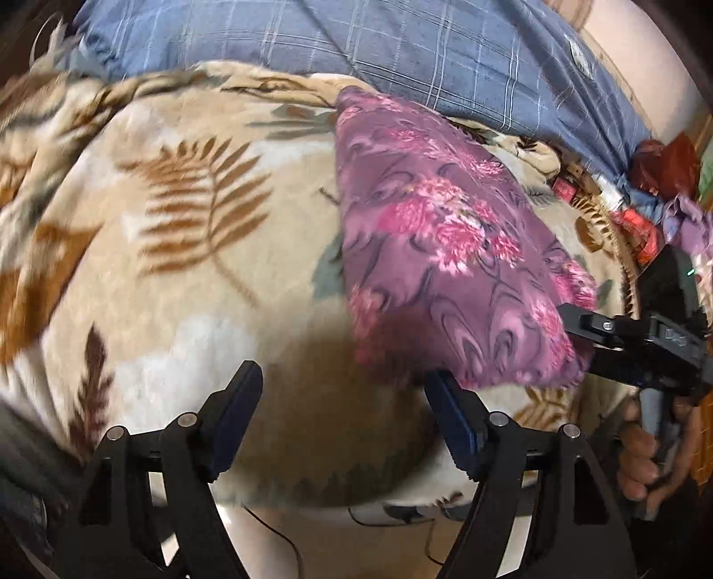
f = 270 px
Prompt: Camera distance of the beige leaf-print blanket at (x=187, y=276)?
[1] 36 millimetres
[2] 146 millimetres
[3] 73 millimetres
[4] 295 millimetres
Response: 2

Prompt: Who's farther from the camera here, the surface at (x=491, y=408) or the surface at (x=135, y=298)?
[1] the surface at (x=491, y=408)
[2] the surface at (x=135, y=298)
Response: 1

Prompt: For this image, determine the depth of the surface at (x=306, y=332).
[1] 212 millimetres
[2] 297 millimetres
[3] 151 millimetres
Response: 3

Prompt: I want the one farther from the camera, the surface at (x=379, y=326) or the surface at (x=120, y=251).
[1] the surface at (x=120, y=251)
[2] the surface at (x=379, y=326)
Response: 1

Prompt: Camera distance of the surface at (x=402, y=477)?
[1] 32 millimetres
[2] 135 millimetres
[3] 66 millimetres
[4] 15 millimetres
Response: 2

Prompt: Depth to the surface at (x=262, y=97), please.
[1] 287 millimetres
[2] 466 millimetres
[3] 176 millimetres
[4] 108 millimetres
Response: 1

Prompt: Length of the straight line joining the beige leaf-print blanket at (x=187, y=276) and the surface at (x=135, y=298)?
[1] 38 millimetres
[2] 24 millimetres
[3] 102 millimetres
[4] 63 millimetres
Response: 1

